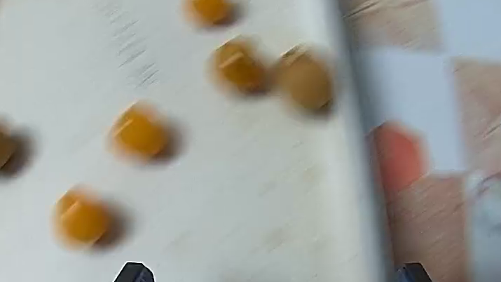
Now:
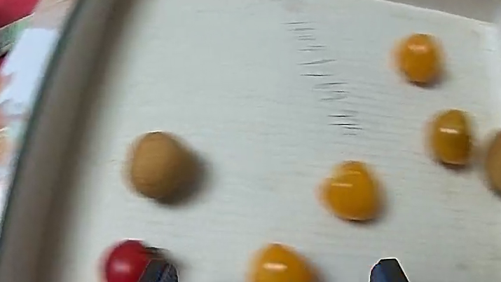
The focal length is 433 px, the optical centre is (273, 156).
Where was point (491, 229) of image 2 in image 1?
[296, 146]
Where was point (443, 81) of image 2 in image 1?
[239, 18]
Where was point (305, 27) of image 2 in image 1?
[112, 3]
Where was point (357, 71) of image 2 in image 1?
[155, 29]
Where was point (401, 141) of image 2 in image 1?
[195, 81]
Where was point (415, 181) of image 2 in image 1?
[210, 114]
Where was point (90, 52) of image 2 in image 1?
out of view
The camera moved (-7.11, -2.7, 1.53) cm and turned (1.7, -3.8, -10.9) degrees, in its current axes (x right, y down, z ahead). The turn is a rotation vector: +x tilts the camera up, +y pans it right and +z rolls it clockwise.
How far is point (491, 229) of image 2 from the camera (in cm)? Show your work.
Match in image 1: (296, 146)
Lens distortion: too large to triangulate
Estimated depth ≈ 16.9 cm
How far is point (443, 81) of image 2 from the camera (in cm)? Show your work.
Match in image 1: (239, 18)
Lens distortion: too large to triangulate
Estimated depth ≈ 19.5 cm
